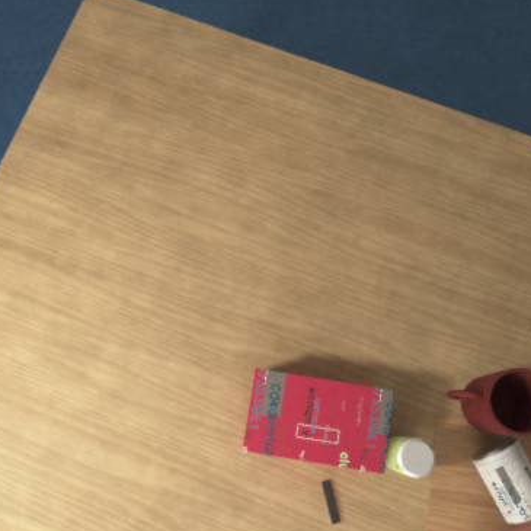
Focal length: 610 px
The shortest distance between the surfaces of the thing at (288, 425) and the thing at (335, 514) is 1 inch.
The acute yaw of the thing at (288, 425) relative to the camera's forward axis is 80 deg.
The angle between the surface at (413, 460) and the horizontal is 0 deg.
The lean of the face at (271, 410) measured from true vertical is 90 deg.
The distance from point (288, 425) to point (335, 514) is 7 inches.
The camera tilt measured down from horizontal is 75 deg.
